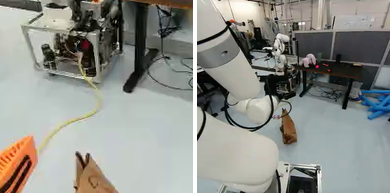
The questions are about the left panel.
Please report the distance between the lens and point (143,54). Roughly 1.54 m
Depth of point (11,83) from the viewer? Roughly 1.69 m
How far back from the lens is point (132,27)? Roughly 1.87 m
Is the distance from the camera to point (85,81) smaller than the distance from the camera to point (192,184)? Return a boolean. False
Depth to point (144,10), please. Roughly 1.34 m
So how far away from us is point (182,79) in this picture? Roughly 1.58 m
